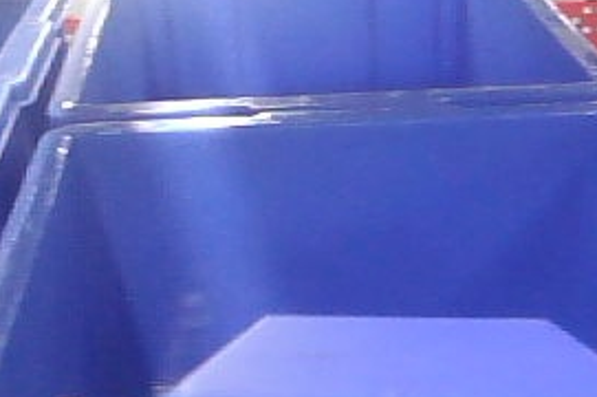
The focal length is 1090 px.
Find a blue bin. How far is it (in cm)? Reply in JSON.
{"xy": [243, 23], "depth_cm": 107.0}
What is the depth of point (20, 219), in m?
0.49
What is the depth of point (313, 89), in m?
1.09
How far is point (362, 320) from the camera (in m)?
0.11
